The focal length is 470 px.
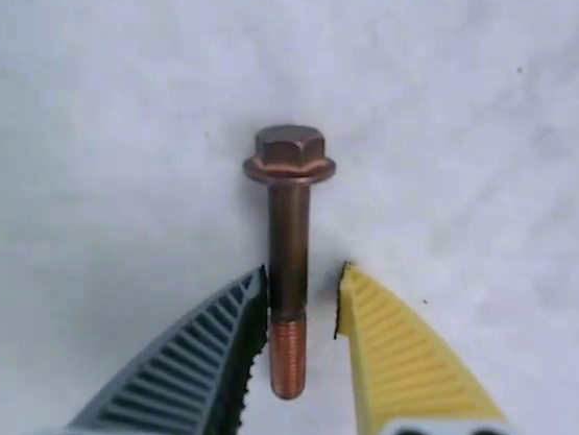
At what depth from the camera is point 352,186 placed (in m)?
0.12

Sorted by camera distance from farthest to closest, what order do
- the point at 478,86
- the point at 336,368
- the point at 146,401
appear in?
the point at 336,368 → the point at 478,86 → the point at 146,401

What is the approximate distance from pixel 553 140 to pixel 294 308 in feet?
0.25

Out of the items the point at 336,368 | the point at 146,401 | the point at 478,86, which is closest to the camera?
the point at 146,401

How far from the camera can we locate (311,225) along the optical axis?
0.12 metres

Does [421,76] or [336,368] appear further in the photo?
[336,368]

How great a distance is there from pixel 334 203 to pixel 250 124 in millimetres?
29

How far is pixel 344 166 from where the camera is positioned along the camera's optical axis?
11.8 cm

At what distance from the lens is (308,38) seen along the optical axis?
0.11 m

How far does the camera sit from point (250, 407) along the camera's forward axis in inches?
5.58

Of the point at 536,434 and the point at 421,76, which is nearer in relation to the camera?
the point at 421,76

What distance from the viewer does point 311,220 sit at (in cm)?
12.3

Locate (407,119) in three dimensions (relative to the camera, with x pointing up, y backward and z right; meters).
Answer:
(0.024, -0.113, 0.029)

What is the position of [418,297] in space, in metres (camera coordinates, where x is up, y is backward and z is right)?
(-0.022, -0.128, 0.035)

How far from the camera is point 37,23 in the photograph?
0.368ft

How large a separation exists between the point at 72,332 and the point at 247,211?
0.207 ft

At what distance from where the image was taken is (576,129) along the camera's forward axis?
111 mm

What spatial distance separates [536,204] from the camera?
4.63 inches

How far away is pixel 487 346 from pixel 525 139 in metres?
0.06

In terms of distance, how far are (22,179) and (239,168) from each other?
57 mm

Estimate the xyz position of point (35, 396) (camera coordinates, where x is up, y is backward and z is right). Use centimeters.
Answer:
(-5.4, -14.5, -7.6)

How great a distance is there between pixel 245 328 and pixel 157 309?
39 mm
